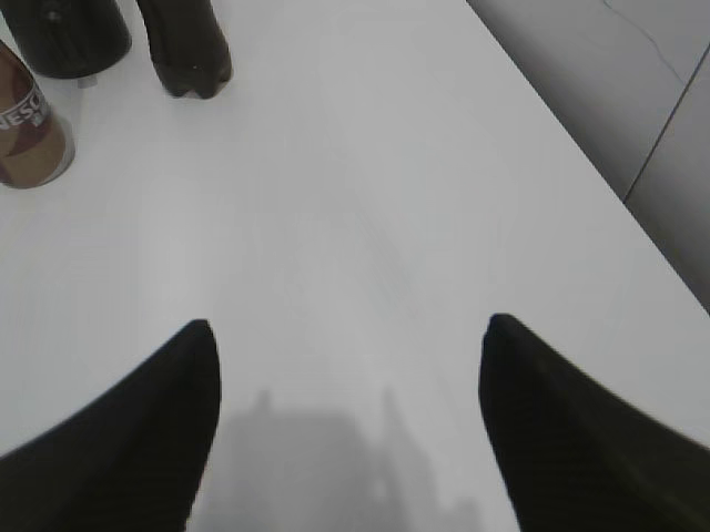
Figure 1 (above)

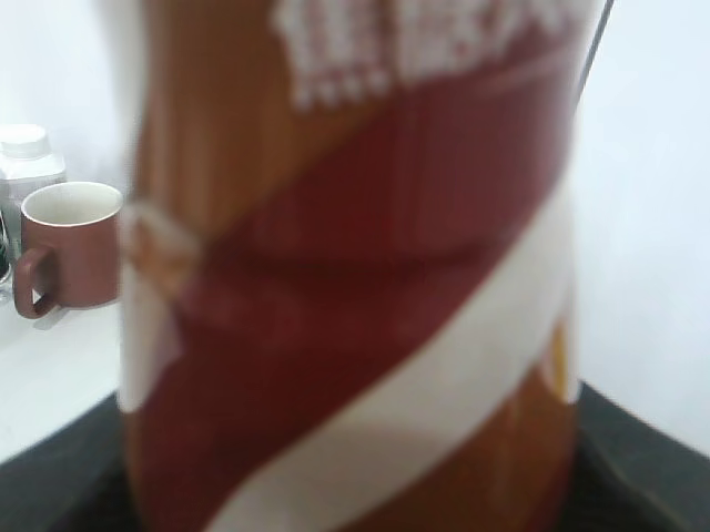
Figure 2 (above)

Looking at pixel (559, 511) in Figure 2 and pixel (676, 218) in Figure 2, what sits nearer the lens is pixel (559, 511) in Figure 2.
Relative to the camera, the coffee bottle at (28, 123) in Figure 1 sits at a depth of 32.6 cm.
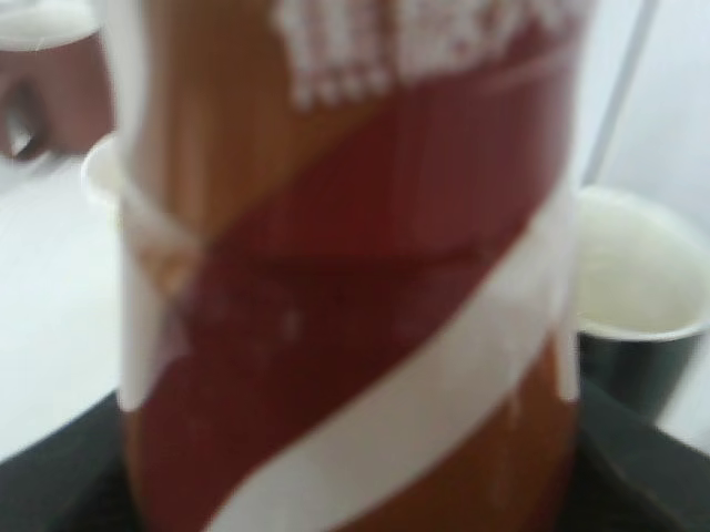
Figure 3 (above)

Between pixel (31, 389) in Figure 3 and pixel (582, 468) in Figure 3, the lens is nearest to pixel (582, 468) in Figure 3.
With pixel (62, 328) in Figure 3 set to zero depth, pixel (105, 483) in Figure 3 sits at -27.9 cm.
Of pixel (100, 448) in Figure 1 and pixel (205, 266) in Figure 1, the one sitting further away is pixel (205, 266) in Figure 1.
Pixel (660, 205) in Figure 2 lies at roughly 42.3 cm from the camera.
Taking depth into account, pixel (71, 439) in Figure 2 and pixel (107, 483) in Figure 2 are 1.4 cm apart.
